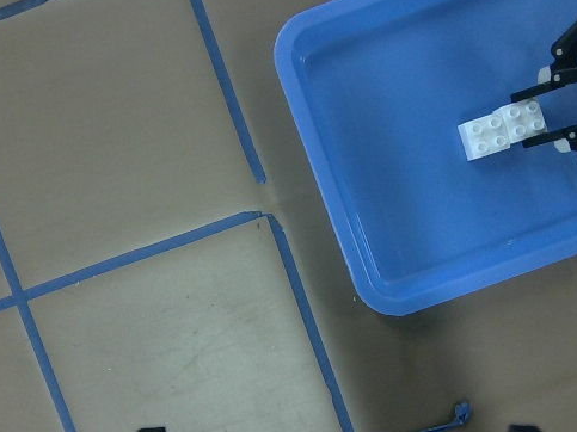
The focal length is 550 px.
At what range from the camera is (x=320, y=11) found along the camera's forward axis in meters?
0.456

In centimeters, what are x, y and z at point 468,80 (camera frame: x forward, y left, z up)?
(48.7, -15.8, 11.9)

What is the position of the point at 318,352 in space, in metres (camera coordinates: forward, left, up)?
(0.498, -0.027, -0.124)

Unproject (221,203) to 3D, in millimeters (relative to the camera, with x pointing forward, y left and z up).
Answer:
(497, 60, 11)

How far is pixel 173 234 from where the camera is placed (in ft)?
1.635

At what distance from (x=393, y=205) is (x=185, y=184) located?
186 mm

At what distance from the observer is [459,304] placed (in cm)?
49.3

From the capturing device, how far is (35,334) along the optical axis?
503 mm

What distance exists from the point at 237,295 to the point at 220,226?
0.211 ft

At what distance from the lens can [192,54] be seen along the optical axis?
0.494 metres

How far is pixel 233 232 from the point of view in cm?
49.7

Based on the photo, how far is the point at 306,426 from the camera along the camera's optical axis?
1.637ft

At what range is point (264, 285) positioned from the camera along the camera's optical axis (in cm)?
49.7

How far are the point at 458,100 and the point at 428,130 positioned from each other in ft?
0.120

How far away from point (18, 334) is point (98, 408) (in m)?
0.099

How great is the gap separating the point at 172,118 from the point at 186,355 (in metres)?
0.213

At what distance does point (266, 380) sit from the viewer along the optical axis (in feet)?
1.637

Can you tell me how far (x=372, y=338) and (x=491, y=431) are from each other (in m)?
0.139
